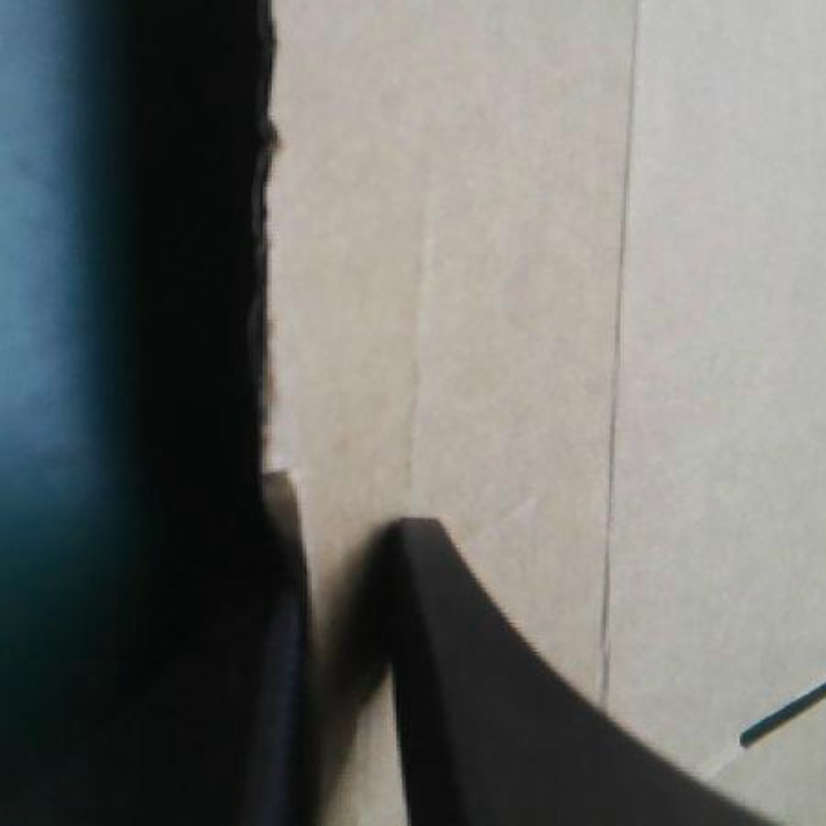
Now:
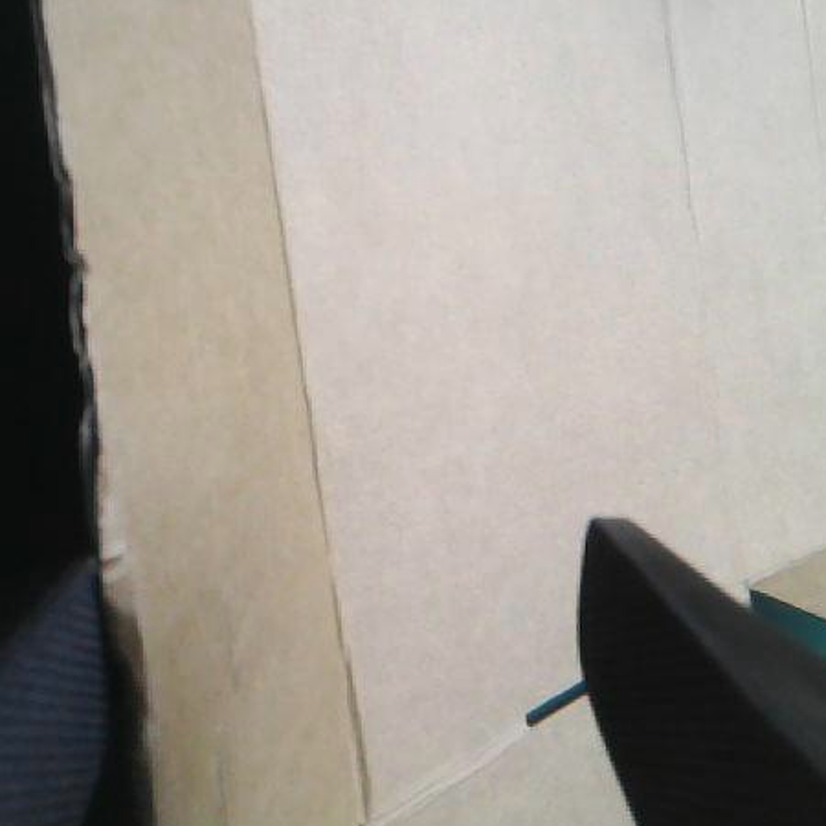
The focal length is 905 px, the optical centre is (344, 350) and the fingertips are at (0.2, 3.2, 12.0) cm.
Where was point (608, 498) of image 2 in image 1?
out of view
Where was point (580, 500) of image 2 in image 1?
[820, 506]
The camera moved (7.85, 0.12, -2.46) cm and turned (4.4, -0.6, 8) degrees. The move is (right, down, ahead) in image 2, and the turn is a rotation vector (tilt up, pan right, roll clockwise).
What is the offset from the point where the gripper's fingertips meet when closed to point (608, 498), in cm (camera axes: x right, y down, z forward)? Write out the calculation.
Same point in image 1: out of view, so can't triangulate
Estimated depth ~ 29.4 cm
Right of the camera = (x - centre x) * depth / focal length = (608 - 344) * 29.4 / 905 = 8.6 cm
Down from the camera = (y - centre y) * depth / focal length = (498 - 350) * 29.4 / 905 = 4.8 cm
Offset = (right, down, depth) - fingertips = (8.6, 4.8, 29.4) - (0.2, 3.2, 12.0) = (8.4, 1.6, 17.4) cm
Would closing now pinch that exact spot? no
